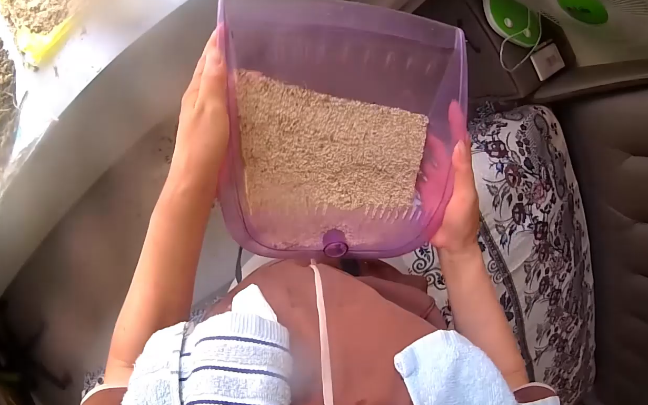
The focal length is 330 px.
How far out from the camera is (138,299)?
0.795ft

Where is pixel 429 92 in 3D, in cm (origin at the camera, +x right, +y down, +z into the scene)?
(12.2, -12.6, 34.1)

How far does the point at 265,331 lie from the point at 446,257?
23.5 cm

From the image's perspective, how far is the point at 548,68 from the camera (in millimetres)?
803

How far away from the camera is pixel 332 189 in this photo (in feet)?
1.155

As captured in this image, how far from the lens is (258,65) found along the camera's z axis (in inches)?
11.81

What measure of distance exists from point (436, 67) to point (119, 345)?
1.412ft

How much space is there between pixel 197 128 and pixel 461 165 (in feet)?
0.800

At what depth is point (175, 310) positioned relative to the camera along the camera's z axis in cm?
26.6

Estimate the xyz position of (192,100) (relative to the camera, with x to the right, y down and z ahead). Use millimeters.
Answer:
(-106, -86, 243)

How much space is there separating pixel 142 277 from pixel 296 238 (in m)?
0.164

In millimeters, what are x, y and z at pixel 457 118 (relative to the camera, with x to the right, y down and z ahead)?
(141, -89, 315)

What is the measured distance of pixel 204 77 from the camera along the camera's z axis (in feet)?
0.801

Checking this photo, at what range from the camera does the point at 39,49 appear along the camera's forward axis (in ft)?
1.456

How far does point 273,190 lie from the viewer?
0.335 m

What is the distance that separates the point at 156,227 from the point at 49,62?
59.3 centimetres

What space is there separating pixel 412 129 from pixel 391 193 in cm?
7.8

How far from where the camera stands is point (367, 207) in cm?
36.5
